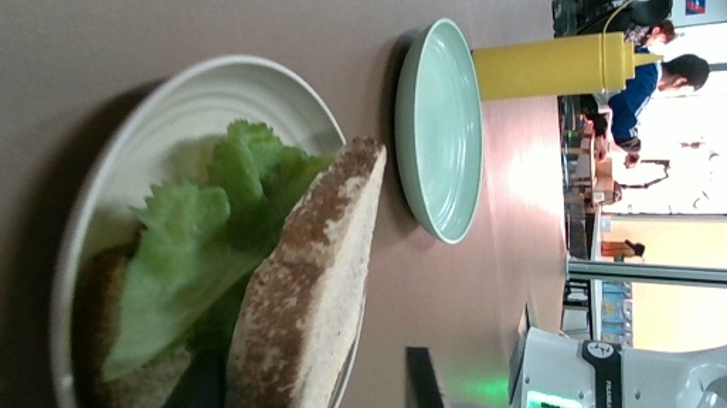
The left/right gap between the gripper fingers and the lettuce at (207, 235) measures 1.6 in to the left.
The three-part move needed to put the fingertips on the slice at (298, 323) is 0.1 in to the left, 0.9 in up and 0.7 in back.
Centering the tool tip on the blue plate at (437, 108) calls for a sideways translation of 3.6 in to the right.
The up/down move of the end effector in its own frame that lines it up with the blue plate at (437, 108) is 3.4 in up.
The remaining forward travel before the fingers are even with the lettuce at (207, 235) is 1.2 in.
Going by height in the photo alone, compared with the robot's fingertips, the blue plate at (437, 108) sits higher.
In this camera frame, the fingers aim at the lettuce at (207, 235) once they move up.
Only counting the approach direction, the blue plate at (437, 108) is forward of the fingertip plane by 14.7 in.
